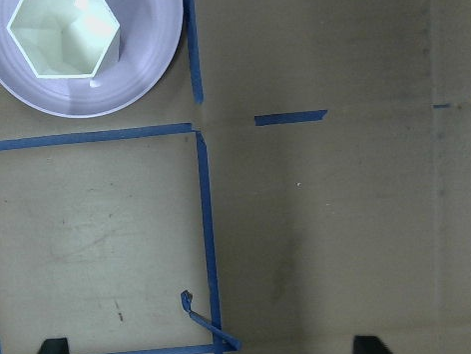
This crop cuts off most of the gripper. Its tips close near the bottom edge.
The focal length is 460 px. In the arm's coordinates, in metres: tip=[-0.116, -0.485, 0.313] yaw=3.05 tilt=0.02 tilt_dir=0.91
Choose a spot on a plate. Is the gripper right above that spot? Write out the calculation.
Plate: at (150, 65)
Where the gripper would land: (192, 193)
Offset right in the picture ≈ -0.040 m
Offset up in the picture ≈ 0.129 m
Picture right, in the arm's axes = (cos(yaw), sin(yaw)) = (cos(3.05), sin(3.05)) = (-0.996, 0.091)
Picture up, in the arm's axes = (-sin(yaw), cos(yaw)) = (-0.091, -0.996)
Move = offset right · picture right + offset up · picture up = -0.040 · (-0.996, 0.091) + 0.129 · (-0.091, -0.996) = (0.028, -0.132) m
Goal = tip + move = (-0.116, -0.485) + (0.028, -0.132) = (-0.088, -0.617) m
Distance to move = √(0.028² + (-0.132)²) = 0.135 m
Lined up (within 0.02 m)? 0.135 ≥ 0.02, so no
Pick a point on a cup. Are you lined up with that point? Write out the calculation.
Cup: at (63, 26)
Where the gripper would land: (192, 193)
Offset right in the picture ≈ -0.125 m
Offset up in the picture ≈ 0.168 m
Picture right, in the arm's axes = (cos(yaw), sin(yaw)) = (cos(3.05), sin(3.05)) = (-0.996, 0.091)
Picture up, in the arm's axes = (-sin(yaw), cos(yaw)) = (-0.091, -0.996)
Move = offset right · picture right + offset up · picture up = -0.125 · (-0.996, 0.091) + 0.168 · (-0.091, -0.996) = (0.109, -0.179) m
Goal = tip + move = (-0.116, -0.485) + (0.109, -0.179) = (-0.007, -0.664) m
Distance to move = √(0.109² + (-0.179)²) = 0.210 m
Lined up (within 0.02 m)? 0.210 ≥ 0.02, so no
